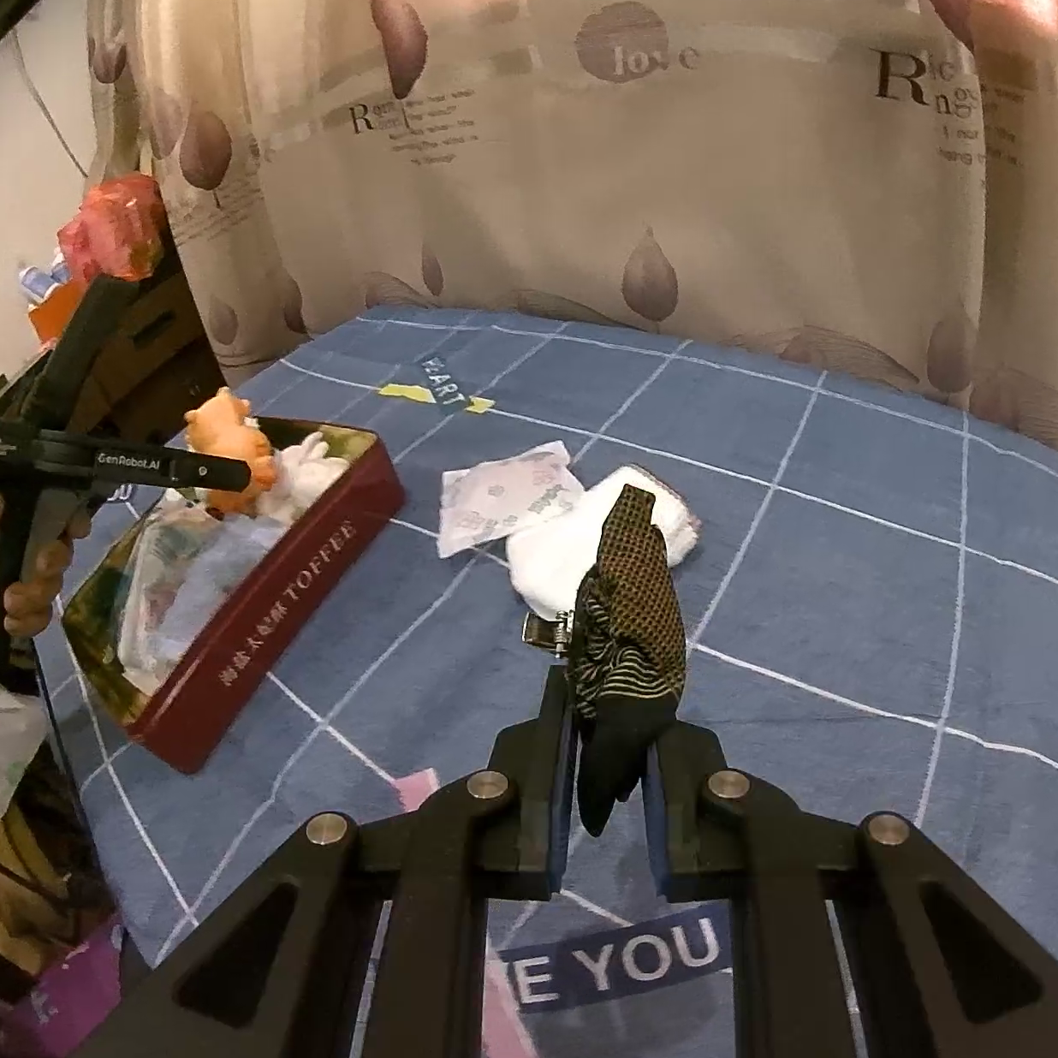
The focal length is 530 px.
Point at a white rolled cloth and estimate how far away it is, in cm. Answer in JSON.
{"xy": [558, 557], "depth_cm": 25.0}
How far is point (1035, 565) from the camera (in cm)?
24.5
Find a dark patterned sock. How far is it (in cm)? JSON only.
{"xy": [631, 634], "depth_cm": 10.6}
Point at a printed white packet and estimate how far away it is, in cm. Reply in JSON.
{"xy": [507, 497], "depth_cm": 29.3}
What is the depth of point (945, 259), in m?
0.271
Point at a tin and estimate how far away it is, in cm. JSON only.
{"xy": [284, 600], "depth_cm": 24.9}
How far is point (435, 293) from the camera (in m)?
0.566
